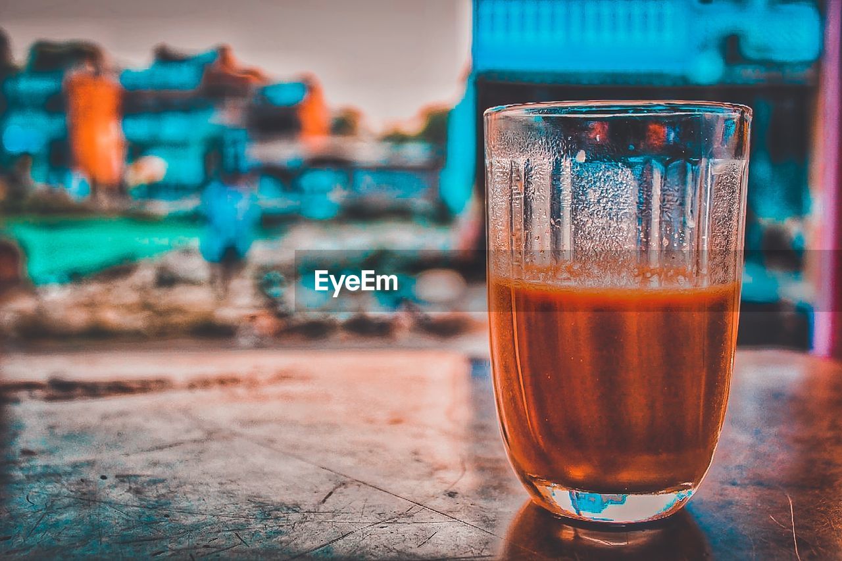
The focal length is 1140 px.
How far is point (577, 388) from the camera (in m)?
0.260
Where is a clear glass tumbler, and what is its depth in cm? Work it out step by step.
Position in the image: (613, 296)
Opposite edges: (606, 519), (619, 101)
Apparent size = sqrt((619 - 606)^2 + (519 - 101)^2) = 418 px
Physical size: about 9.6 cm
Depth = focal length * physical size / apparent size = 1140 * 9.6 / 418 = 26.2 cm
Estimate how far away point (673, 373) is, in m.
0.260
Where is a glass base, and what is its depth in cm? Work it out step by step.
Position in the image: (608, 504)
Opposite edges: (535, 500), (682, 506)
Apparent size = sqrt((682 - 535)^2 + (506 - 500)^2) = 147 px
Physical size: about 3.3 cm
Depth = focal length * physical size / apparent size = 1140 * 3.3 / 147 = 25.6 cm
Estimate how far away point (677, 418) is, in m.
0.260
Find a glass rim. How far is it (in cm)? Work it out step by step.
Position in the image: (621, 110)
Opposite edges: (483, 114), (750, 110)
Apparent size = sqrt((750 - 483)^2 + (114 - 110)^2) = 267 px
Physical size: about 6.1 cm
Depth = focal length * physical size / apparent size = 1140 * 6.1 / 267 = 26.0 cm
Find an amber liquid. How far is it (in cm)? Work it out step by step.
Position in the image: (612, 381)
Opposite edges: (495, 378), (727, 387)
Apparent size = sqrt((727 - 495)^2 + (387 - 378)^2) = 232 px
Physical size: about 5.3 cm
Depth = focal length * physical size / apparent size = 1140 * 5.3 / 232 = 26.0 cm
